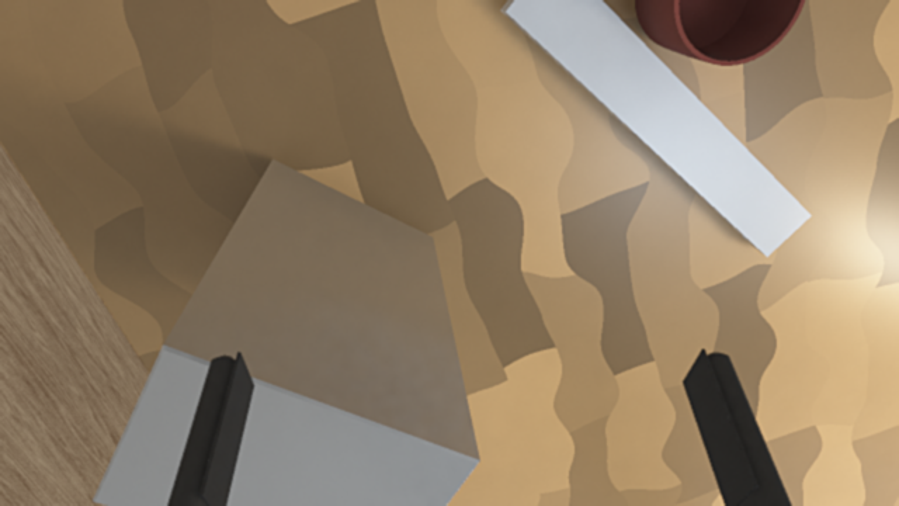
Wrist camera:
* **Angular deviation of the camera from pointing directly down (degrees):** 26
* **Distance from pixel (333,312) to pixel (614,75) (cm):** 18.5
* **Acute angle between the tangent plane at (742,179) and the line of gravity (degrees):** 90
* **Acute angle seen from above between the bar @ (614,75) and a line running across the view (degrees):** 40
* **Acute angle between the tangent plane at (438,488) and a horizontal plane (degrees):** 0
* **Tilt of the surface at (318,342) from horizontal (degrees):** 90
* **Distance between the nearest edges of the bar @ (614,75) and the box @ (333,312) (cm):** 11.3
